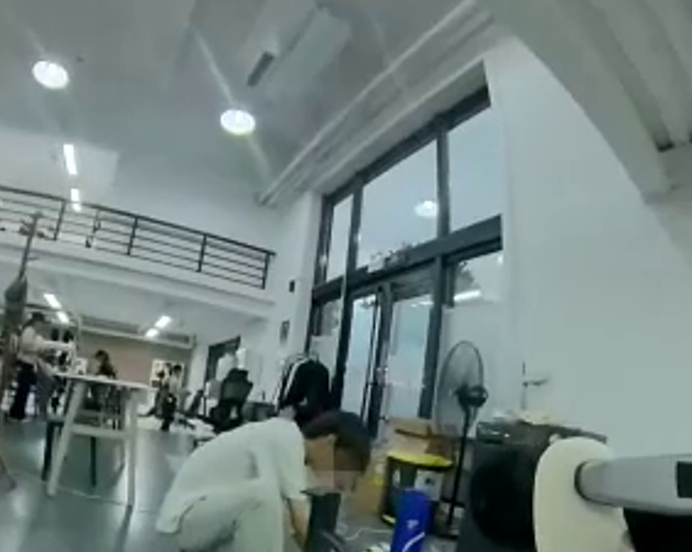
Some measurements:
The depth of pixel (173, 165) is twenty-two feet.
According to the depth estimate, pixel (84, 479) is six feet from the camera.
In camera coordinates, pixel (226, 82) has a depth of seventeen feet.
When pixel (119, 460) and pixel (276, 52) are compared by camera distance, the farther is pixel (276, 52).
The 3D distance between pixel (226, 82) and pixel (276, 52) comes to four feet.
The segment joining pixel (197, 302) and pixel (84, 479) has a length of fifteen feet.
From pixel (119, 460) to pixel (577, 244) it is thirteen feet.
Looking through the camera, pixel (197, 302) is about twenty feet away.
